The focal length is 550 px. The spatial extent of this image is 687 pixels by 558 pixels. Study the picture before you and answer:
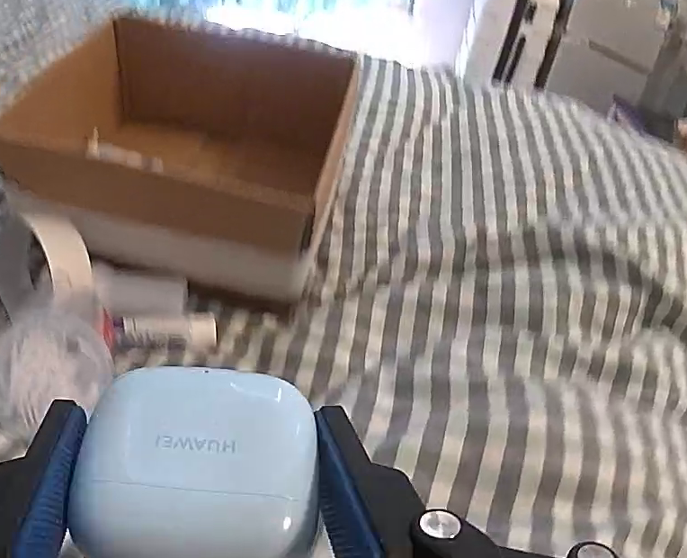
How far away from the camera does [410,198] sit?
1.514ft

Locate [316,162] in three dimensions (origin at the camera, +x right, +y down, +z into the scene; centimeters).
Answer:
(-2.1, -10.2, 48.2)

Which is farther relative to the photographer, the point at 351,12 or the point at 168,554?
the point at 351,12

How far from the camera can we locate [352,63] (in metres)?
0.417

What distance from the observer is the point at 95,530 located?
83 millimetres

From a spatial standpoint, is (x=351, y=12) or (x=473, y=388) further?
(x=351, y=12)

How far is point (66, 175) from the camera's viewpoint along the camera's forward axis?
0.303m

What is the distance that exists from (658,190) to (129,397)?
1.525ft

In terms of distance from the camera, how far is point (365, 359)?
32.3 cm

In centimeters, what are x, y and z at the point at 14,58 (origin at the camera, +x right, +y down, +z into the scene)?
(-36.2, -25.8, 51.6)

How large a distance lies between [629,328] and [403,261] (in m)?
0.166

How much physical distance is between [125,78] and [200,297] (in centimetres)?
23.2

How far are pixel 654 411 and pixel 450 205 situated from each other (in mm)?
237

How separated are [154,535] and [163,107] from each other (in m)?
0.455

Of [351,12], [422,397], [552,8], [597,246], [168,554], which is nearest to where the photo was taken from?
[168,554]

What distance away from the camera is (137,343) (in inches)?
12.54

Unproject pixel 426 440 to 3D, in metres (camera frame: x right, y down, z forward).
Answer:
(0.037, 0.067, 0.227)

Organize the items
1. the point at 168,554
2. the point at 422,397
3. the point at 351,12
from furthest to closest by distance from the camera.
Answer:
the point at 351,12 → the point at 422,397 → the point at 168,554

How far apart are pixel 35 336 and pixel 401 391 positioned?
181 millimetres

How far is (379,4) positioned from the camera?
7.461ft

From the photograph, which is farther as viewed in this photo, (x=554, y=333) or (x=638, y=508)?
(x=554, y=333)

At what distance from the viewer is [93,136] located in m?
0.426

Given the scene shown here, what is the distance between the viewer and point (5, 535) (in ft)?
0.197
